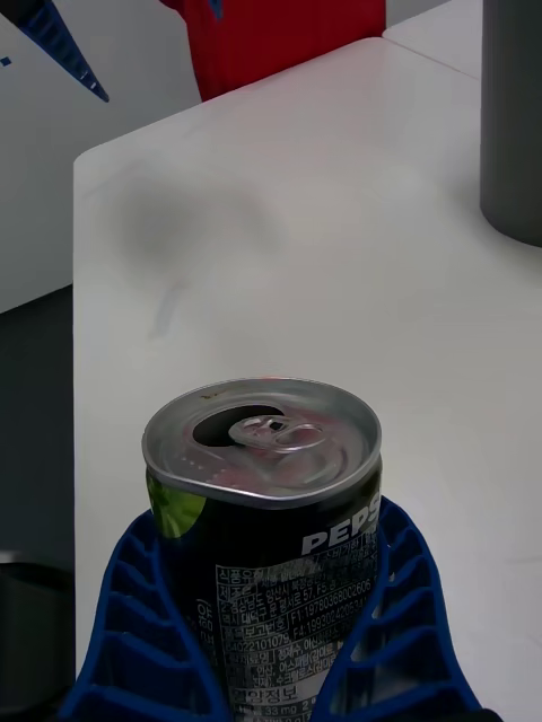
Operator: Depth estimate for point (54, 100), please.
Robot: 135 cm
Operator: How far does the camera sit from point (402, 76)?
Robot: 64 cm
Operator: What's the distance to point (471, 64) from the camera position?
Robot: 61 cm
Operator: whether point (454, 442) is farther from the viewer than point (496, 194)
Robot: no
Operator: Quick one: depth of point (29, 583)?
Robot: 43 cm
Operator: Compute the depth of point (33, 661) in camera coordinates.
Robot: 38 cm
